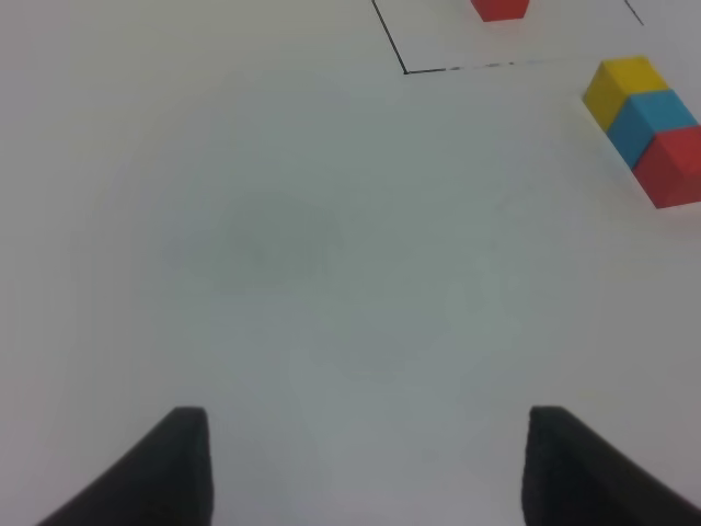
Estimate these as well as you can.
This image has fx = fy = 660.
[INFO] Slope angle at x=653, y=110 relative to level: 5°
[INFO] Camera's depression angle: 55°
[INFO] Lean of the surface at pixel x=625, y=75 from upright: 86°
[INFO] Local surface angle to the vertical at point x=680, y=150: 85°
